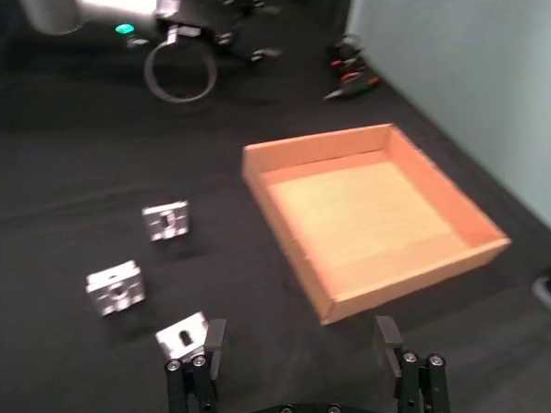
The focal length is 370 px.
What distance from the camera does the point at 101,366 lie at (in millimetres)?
261

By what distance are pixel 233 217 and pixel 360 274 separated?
138mm

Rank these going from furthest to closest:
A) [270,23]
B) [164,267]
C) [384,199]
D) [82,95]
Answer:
1. [270,23]
2. [82,95]
3. [384,199]
4. [164,267]

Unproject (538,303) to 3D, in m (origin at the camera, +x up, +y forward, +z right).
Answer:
(-0.096, 0.358, 0.259)

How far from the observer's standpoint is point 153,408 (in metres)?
0.247

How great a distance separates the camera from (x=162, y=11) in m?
0.412

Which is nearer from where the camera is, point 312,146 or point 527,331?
point 527,331

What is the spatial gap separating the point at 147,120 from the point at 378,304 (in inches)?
13.91

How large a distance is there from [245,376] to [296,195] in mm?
203

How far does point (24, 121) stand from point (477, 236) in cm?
53.5

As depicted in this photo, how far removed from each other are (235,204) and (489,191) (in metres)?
0.329

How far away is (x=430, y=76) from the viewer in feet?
2.980

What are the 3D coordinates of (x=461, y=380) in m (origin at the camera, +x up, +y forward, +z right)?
(-0.140, 0.293, 0.150)

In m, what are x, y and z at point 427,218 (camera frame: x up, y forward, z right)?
(-0.014, 0.416, 0.174)

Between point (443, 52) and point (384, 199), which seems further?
point (443, 52)

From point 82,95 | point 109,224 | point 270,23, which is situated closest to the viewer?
point 109,224

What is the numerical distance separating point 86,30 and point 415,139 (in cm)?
56.6

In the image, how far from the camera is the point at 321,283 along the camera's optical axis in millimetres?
293

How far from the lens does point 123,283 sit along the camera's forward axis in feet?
0.880

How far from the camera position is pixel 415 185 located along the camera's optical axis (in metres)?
0.447

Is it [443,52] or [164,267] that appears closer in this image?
[164,267]

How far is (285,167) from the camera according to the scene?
436 mm

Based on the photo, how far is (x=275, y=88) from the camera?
56.8 centimetres
